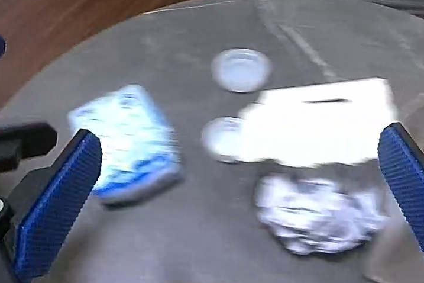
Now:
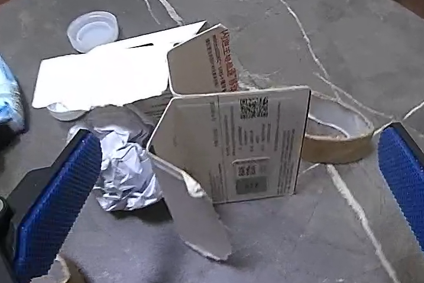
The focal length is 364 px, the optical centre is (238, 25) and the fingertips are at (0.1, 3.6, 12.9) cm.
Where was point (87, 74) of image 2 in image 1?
[292, 130]
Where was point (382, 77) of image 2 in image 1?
out of view
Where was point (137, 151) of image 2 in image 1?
[344, 203]
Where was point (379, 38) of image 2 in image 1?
out of view
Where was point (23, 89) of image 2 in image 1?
[179, 135]
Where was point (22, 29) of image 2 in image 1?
[151, 57]
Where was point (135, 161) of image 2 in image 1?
[342, 212]
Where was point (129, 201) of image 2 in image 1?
[325, 244]
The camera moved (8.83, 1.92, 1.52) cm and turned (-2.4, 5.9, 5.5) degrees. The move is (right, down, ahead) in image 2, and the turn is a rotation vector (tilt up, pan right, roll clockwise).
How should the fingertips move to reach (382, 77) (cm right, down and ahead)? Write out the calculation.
Match in image 1: out of view, so can't triangulate
Depth by eye ≈ 22.9 cm
Right of the camera ≈ 9.7 cm
Down from the camera ≈ 3.5 cm
Offset = (right, down, depth) - fingertips = (9.7, 3.5, 22.9) - (0.1, 3.6, 12.9) = (9.6, -0.1, 10.0) cm
Between the fingers? no
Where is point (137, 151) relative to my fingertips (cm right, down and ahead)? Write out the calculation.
Match in image 1: (344, 203)
Lens distortion: too large to triangulate
Depth by eye ≈ 14.8 cm
Right of the camera ≈ -4.4 cm
Down from the camera ≈ 5.5 cm
Offset = (right, down, depth) - fingertips = (-4.4, 5.5, 14.8) - (0.1, 3.6, 12.9) = (-4.5, 1.9, 1.9) cm
Between the fingers? no
